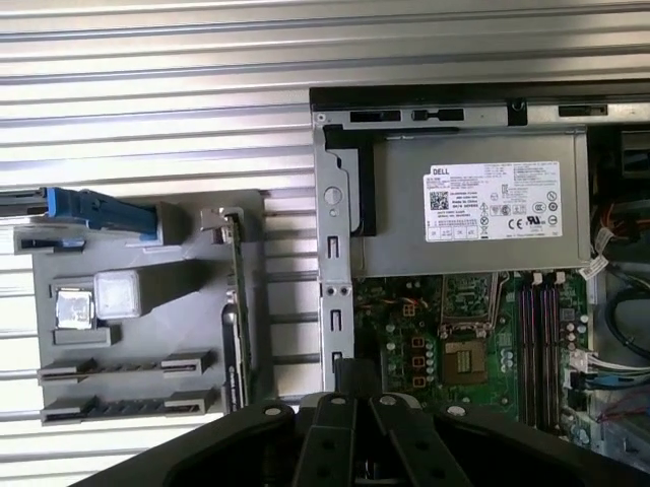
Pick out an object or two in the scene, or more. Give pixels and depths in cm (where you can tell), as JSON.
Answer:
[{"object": "card", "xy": [236, 305], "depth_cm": 30.6}, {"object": "grey tray", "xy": [174, 305]}, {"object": "ram", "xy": [127, 409], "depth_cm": 36.1}]

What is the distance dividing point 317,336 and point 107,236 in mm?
206

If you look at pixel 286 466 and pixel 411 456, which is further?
pixel 286 466

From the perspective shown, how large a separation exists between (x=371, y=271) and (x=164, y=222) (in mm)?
202

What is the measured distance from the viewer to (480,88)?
0.21 m

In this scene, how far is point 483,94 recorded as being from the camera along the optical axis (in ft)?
0.69

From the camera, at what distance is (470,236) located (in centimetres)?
22.4

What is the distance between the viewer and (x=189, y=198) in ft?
1.22

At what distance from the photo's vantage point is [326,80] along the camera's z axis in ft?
1.23

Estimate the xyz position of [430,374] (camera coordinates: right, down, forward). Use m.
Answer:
(0.096, 0.117, 0.369)

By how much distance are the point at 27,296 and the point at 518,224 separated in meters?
0.42

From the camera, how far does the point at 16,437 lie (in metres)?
0.38

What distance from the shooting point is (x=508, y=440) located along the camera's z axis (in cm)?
9.2

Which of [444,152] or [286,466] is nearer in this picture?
[286,466]

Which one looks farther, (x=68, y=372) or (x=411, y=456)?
(x=68, y=372)

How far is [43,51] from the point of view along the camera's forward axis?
373mm

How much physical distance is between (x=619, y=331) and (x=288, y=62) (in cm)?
40.0

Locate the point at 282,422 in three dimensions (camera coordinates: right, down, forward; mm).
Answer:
(-11, 45, 103)
